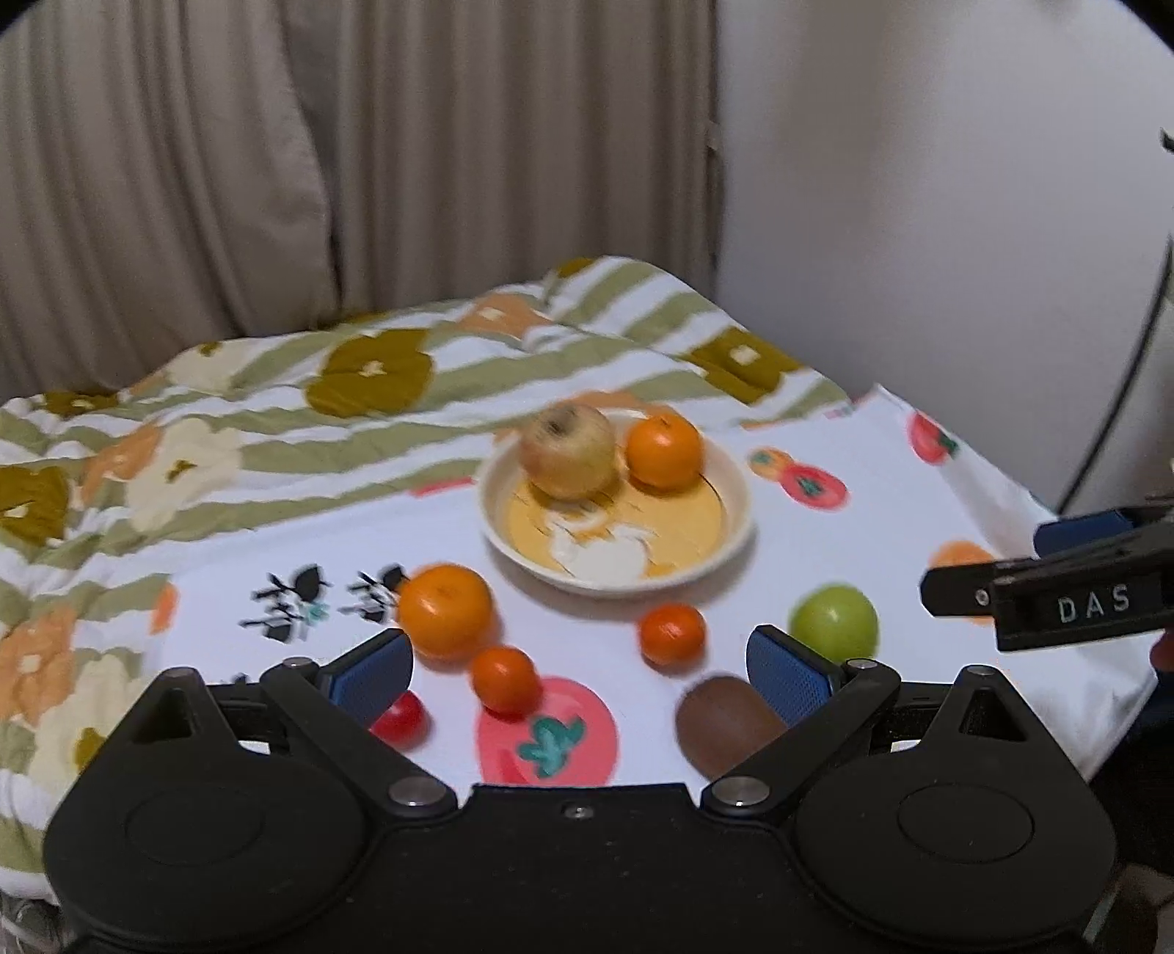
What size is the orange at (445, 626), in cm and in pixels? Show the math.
True size ≈ 5.6 cm
Edge pixels: (445, 563), (445, 660)
Apparent size = 660 - 563 = 97 px
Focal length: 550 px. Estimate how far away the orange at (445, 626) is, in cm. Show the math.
Depth = focal length × true size / apparent size = 550 × 5.6 / 97 = 31.8 cm
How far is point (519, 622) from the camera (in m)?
0.337
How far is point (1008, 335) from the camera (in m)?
0.669
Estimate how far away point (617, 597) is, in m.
0.348
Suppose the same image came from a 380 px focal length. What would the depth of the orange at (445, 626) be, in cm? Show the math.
Depth = focal length × true size / apparent size = 380 × 5.6 / 97 = 21.9 cm
